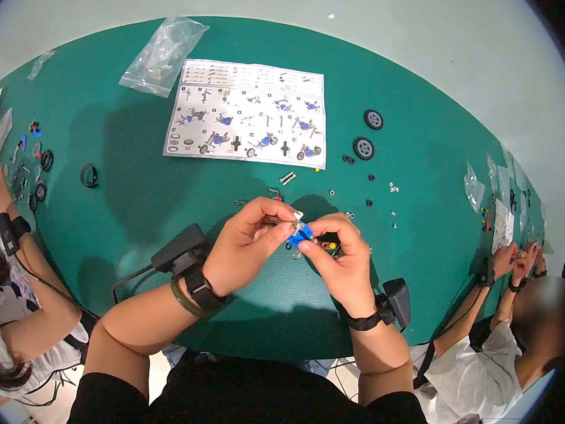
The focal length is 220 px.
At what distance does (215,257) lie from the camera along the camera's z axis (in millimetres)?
215

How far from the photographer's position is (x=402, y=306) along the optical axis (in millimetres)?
232

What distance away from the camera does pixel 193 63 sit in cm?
26.2

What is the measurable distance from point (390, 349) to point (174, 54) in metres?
0.587

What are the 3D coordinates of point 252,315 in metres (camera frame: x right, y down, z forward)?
(-0.041, 0.154, 0.295)

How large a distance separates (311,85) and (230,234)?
10.44 inches

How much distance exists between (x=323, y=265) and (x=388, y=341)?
179 mm

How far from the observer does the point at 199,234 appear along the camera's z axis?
9.15 inches

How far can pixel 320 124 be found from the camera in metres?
0.309

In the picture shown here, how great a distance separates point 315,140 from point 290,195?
92 mm

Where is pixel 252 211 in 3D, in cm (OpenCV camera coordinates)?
(-3.1, -0.1, 22.1)

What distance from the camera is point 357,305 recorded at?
0.248 metres

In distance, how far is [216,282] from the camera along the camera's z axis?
0.209m

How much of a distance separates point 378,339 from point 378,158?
279 mm

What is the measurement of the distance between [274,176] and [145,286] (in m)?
0.245

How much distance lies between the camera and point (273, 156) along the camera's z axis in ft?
0.955

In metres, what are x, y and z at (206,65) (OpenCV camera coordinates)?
(-0.114, -0.230, 0.269)

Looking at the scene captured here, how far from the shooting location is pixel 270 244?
8.94 inches
